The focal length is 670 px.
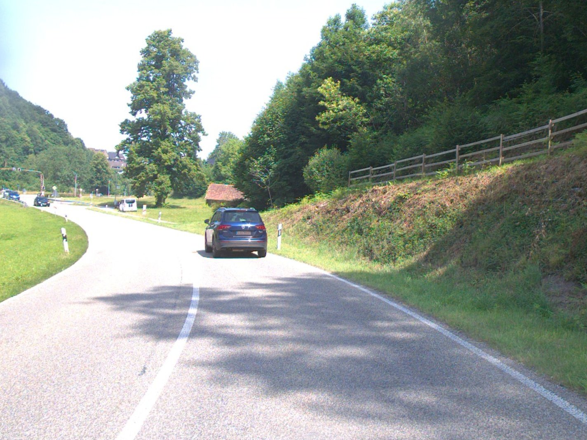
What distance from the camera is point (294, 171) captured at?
53195 millimetres

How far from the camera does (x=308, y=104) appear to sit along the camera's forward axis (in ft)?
177

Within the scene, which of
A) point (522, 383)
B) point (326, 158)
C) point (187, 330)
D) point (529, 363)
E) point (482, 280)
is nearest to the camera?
point (522, 383)

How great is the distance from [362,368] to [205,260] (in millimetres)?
15224

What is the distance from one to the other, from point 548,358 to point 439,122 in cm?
2734

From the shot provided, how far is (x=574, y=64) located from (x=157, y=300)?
81.2 feet

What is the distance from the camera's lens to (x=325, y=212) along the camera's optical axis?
33.1m

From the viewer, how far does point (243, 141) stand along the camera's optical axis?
2295 inches

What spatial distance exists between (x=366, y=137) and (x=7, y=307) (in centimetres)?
3108

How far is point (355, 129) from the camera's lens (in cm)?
4656

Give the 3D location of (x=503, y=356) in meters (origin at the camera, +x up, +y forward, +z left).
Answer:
(-1.41, 7.07, -2.26)

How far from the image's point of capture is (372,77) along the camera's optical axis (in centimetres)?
4655

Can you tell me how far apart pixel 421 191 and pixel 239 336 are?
16291 millimetres

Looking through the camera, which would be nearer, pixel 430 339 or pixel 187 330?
pixel 430 339

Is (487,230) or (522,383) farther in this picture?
(487,230)

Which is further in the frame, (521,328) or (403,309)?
(403,309)

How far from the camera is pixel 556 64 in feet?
94.6

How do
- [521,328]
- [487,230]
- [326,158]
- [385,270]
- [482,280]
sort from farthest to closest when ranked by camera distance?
[326,158], [385,270], [487,230], [482,280], [521,328]

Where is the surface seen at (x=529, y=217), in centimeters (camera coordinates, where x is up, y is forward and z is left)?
(5, 1388, -502)

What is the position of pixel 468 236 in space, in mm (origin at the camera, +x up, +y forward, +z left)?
(-399, 16976, -4502)

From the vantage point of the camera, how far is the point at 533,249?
1288cm

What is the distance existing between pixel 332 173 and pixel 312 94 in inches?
307

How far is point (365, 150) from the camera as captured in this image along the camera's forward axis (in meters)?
40.6
